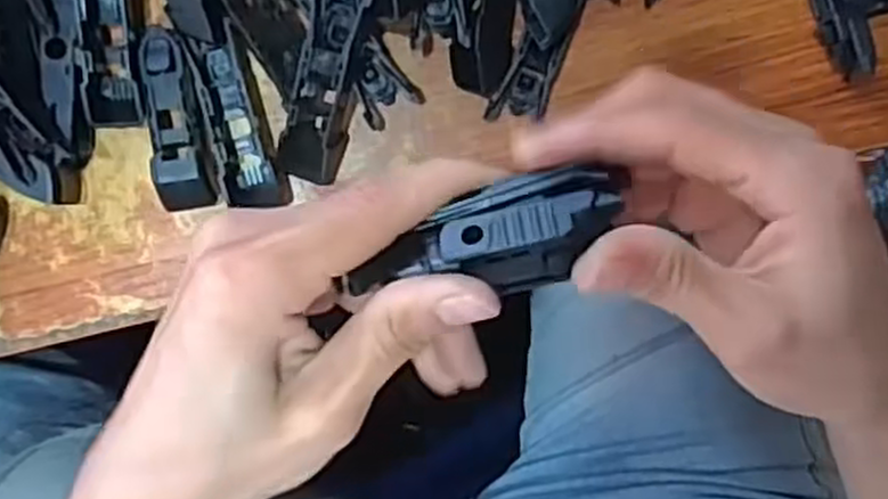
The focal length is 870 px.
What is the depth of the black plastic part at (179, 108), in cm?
30.2
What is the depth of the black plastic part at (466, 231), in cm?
22.6
